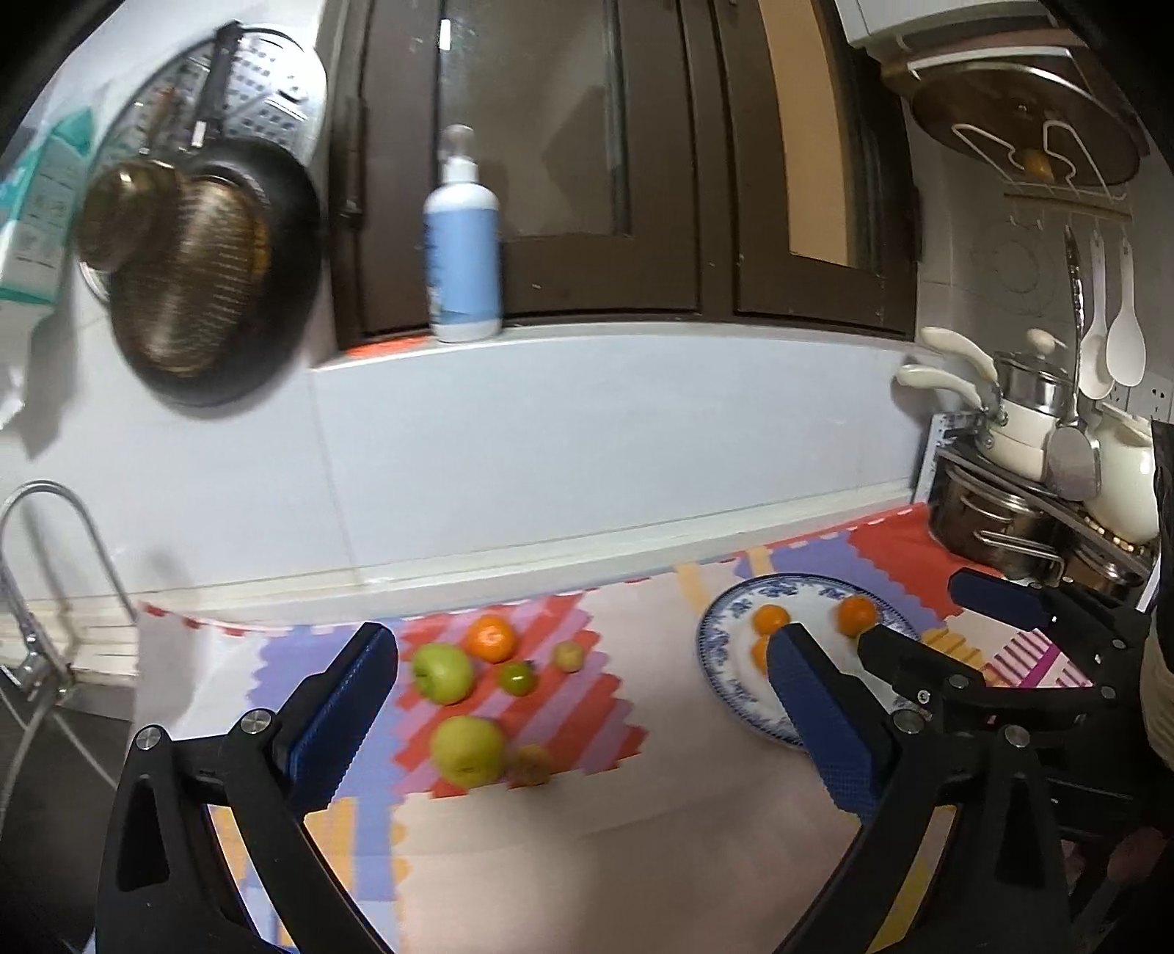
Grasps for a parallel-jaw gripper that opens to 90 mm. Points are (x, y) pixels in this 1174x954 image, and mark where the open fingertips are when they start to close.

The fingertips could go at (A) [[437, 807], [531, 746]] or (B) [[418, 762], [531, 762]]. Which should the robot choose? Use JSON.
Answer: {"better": "B", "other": "slips"}

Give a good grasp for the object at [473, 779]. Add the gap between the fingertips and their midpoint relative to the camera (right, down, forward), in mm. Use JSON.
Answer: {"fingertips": [[423, 787], [517, 732]], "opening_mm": 77, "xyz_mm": [-73, 172, 256]}

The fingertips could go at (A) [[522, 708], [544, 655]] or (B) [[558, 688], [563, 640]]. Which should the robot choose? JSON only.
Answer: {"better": "B", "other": "slips"}

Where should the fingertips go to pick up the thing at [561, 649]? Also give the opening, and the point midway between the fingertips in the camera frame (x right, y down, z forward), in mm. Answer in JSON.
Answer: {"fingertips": [[559, 690], [577, 639]], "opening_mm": 60, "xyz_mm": [-11, 134, 350]}

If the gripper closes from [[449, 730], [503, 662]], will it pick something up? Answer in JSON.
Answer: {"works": false, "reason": "slips"}

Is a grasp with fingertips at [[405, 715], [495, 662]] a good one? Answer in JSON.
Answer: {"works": true}

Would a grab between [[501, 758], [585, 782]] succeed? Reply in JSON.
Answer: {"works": false, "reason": "blocked"}

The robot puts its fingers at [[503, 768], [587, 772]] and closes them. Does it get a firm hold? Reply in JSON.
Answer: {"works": false, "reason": "blocked"}

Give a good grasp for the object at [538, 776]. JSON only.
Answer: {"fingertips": [[538, 802], [540, 740]]}

